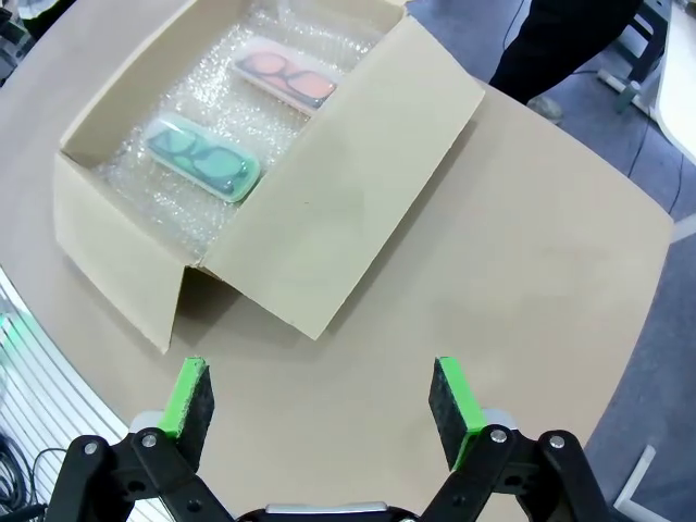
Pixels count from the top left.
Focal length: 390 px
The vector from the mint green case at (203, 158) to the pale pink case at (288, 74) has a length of fourteen centimetres.
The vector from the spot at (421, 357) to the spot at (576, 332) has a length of eighteen centimetres.
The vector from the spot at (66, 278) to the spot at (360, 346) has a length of forty centimetres.
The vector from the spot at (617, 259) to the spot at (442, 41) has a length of one hundred forty-seven centimetres.
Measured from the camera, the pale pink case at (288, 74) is forty-four centimetres away.
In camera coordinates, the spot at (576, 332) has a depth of thirty-eight centimetres.
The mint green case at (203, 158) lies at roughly forty-two centimetres from the camera.
